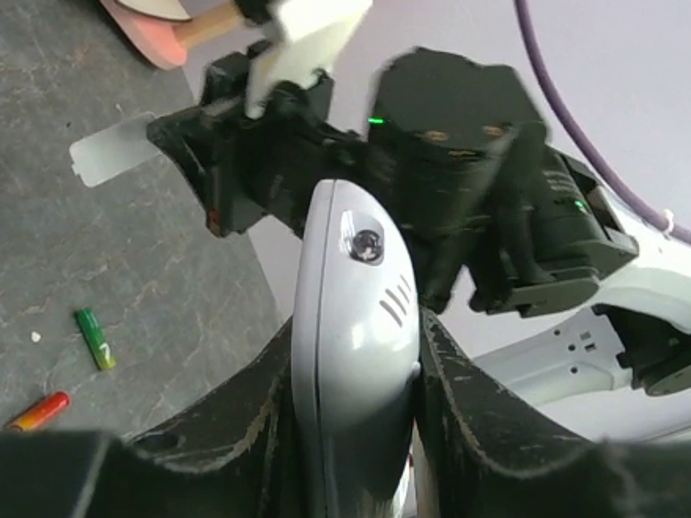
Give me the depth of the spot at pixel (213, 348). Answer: Approximately 23.4 inches
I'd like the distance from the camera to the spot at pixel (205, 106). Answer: Approximately 12.0 inches
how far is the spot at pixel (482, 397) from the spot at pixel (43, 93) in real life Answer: Approximately 18.7 inches
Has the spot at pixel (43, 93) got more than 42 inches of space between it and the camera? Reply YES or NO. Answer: NO
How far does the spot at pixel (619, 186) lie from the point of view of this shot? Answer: Approximately 13.4 inches
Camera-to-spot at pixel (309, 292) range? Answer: Approximately 3.7 inches
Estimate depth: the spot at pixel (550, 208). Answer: Approximately 11.5 inches
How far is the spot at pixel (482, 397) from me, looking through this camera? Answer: Approximately 3.6 inches
